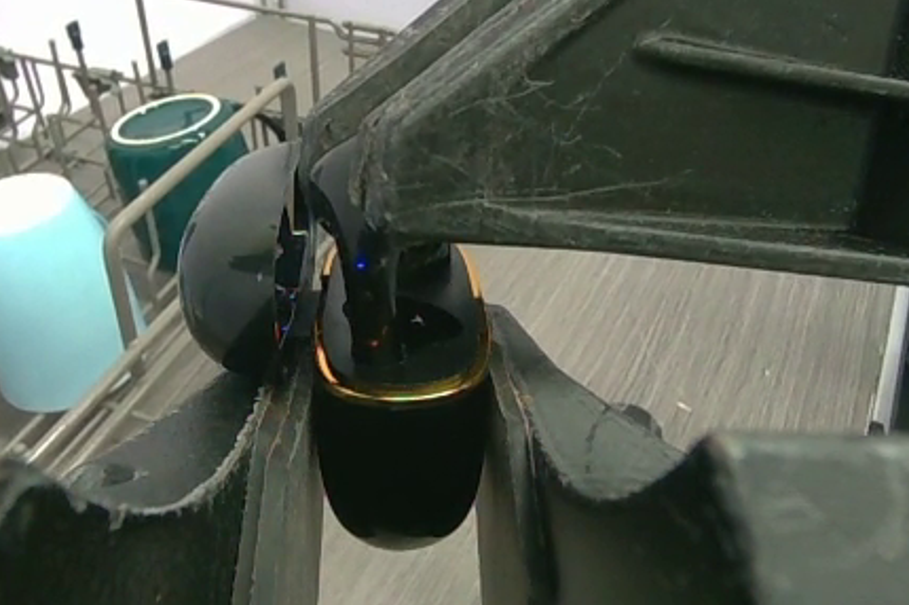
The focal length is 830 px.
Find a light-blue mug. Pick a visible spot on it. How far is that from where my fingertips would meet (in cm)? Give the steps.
Where the fingertips would meet: at (400, 322), depth ~ 14.9 cm
Light-blue mug: at (28, 267), depth ~ 38.5 cm
Forward = object depth - fingertip depth = 38.5 - 14.9 = 23.6 cm
Right of the fingertips ~ -17.8 cm
Down from the fingertips ~ 0.4 cm
Distance = sqrt(forward**2 + right**2 + down**2) = sqrt(23.6**2 + (-17.8)**2 + 0.4**2) = 29.6 cm
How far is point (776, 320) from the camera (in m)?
0.54
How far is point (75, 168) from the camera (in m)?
0.69
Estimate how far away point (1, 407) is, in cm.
44.2
